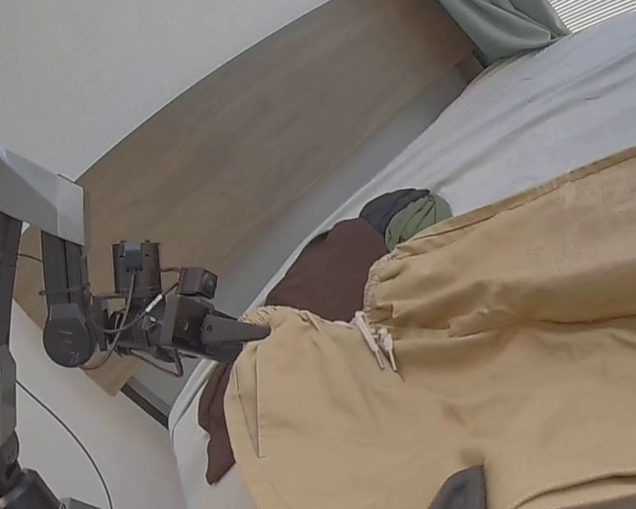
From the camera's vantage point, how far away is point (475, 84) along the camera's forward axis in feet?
4.01

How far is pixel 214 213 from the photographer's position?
1.08 m

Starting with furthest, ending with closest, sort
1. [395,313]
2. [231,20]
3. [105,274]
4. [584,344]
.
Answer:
1. [231,20]
2. [105,274]
3. [395,313]
4. [584,344]

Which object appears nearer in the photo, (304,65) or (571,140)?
(571,140)

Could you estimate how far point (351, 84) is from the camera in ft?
3.99

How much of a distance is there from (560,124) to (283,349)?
51.5 centimetres

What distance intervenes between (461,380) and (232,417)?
177 mm

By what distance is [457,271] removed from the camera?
41.9 centimetres

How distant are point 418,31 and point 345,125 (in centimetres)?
44.5

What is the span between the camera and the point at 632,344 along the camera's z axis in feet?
0.71

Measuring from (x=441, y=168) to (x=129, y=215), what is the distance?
71.9 cm

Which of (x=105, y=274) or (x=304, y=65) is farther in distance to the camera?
(x=304, y=65)

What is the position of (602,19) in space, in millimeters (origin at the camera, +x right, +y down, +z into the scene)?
(799, -740, 981)

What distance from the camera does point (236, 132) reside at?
1111 millimetres

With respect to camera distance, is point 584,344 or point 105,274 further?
point 105,274

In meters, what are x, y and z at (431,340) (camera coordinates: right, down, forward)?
(0.098, 0.078, 0.370)

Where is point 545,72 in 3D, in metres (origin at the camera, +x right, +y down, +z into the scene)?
(0.504, -0.440, 0.848)

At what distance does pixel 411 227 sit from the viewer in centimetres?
59.4

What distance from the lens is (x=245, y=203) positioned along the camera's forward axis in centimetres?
110.5

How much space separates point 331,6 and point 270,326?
1118 millimetres

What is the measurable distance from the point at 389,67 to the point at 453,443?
1.23 m

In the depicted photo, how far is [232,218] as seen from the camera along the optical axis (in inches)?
42.99

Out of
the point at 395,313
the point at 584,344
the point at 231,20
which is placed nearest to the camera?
the point at 584,344
